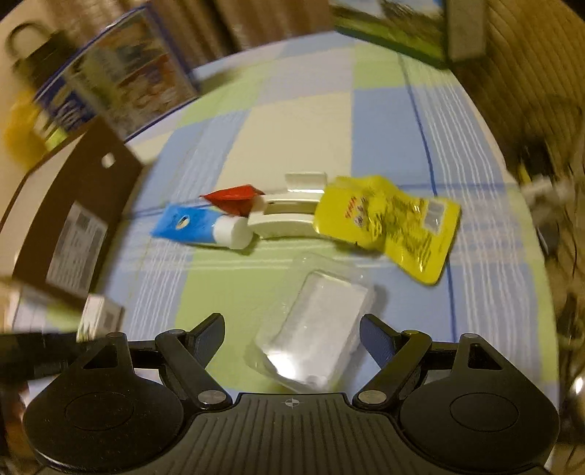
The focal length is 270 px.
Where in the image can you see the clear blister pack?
[314,329]

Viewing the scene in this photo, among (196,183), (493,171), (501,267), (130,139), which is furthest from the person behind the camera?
(130,139)

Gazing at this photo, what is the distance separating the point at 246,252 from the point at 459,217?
18.1 centimetres

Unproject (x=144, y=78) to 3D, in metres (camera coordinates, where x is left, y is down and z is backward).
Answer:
(0.248, -0.296, -0.349)

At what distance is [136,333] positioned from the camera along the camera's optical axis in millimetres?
230

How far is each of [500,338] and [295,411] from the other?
6.67 inches

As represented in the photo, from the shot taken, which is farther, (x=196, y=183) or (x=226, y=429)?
(x=196, y=183)

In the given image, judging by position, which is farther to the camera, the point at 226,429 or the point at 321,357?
the point at 321,357

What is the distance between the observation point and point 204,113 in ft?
1.246

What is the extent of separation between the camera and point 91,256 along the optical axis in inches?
10.62

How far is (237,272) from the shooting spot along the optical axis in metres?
0.226

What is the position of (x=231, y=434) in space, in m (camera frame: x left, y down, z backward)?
(0.011, 0.037, -0.044)

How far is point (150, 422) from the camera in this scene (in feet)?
0.142

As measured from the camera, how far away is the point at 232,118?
0.345 metres

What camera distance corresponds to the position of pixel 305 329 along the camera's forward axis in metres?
0.186

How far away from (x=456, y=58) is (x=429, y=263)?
0.322 m

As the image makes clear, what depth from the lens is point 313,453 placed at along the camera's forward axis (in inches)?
1.58

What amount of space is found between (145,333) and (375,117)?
0.328 metres
